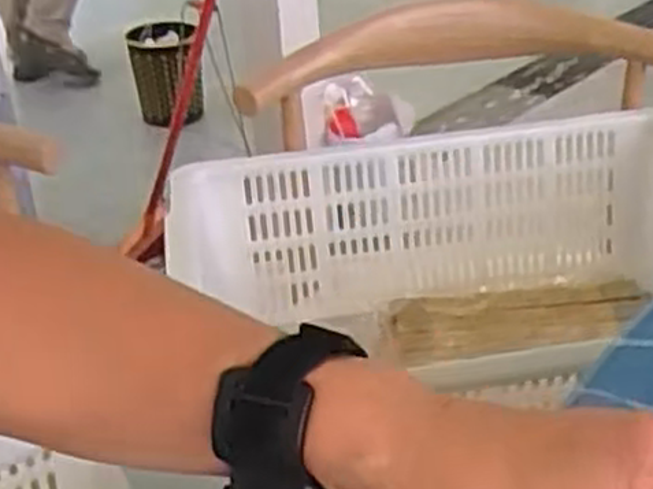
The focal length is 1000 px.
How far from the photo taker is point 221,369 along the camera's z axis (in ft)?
1.193

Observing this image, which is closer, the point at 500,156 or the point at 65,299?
the point at 65,299

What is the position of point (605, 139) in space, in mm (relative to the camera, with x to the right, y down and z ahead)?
(296, -112, 1045)

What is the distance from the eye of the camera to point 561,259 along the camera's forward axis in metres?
1.130

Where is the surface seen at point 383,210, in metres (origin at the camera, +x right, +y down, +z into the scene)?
(0.061, -0.036, 1.063)

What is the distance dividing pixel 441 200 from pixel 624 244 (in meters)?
0.222

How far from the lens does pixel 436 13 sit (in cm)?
108.7

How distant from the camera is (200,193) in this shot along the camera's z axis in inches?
40.75

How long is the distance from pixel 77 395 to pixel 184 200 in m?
0.658

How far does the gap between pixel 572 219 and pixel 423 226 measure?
166mm

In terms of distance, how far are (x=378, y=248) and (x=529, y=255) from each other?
0.174 metres

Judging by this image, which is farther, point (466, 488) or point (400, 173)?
point (400, 173)

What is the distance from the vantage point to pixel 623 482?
0.308m

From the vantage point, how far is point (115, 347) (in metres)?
0.378

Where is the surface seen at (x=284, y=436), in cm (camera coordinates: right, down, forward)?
(-1.5, 6.7, 35.2)

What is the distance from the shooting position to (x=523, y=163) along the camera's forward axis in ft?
3.456

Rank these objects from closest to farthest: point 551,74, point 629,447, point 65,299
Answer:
1. point 629,447
2. point 65,299
3. point 551,74

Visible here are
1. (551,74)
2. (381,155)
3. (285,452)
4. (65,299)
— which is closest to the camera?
(285,452)

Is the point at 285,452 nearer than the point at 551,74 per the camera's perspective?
Yes

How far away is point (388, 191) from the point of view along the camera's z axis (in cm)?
104.7

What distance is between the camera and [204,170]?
1.027 metres

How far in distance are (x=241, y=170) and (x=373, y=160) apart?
134mm

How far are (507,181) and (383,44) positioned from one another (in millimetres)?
204
